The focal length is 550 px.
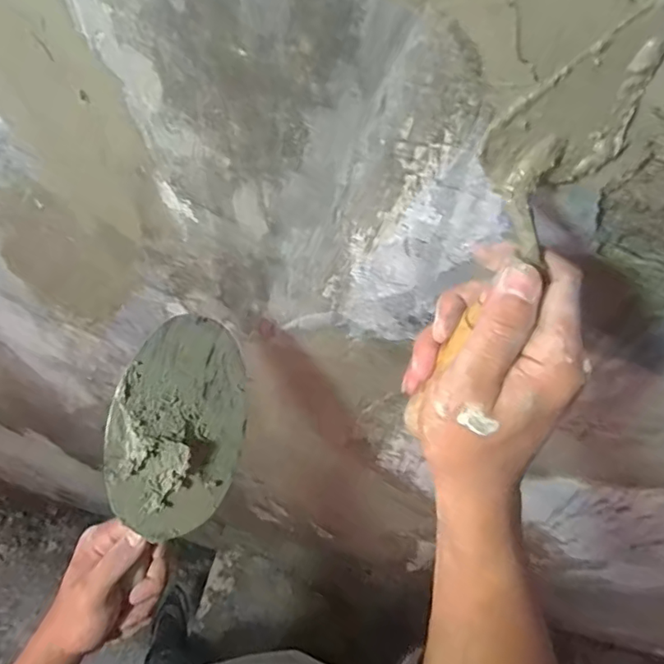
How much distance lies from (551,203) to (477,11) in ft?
0.372

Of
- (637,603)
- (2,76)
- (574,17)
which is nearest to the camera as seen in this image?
(574,17)

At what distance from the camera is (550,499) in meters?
0.733

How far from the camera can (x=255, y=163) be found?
0.329 m

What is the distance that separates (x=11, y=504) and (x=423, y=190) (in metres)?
2.192

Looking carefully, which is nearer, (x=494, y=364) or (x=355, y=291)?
(x=494, y=364)

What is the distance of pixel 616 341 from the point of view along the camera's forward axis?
403mm

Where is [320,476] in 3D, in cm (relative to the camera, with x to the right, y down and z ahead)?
(-2.4, 29.1, 109.0)

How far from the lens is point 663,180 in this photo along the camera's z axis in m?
0.288

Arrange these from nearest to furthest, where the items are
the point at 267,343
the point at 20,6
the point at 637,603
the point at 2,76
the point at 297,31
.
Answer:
the point at 297,31
the point at 20,6
the point at 2,76
the point at 267,343
the point at 637,603

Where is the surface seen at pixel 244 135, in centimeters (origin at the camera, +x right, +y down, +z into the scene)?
(-5.0, -11.1, 31.2)

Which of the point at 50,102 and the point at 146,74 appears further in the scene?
the point at 50,102

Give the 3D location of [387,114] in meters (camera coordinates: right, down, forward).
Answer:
(0.027, -0.109, 0.283)

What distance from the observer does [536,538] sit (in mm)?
861

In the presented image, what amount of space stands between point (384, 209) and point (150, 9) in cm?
16.3

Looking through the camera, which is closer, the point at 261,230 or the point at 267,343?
the point at 261,230

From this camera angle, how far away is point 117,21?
26.9 cm

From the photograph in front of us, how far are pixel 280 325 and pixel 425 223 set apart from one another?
0.667 ft

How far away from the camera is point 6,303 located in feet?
2.236

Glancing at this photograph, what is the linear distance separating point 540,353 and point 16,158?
1.248 ft

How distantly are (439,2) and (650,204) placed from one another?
158mm

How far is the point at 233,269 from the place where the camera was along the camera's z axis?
44.3cm

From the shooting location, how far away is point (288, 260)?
0.415 m
